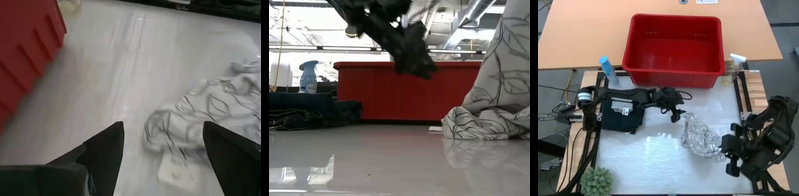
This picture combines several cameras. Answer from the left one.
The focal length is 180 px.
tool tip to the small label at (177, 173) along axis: 78 millimeters.
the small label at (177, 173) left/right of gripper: Right.
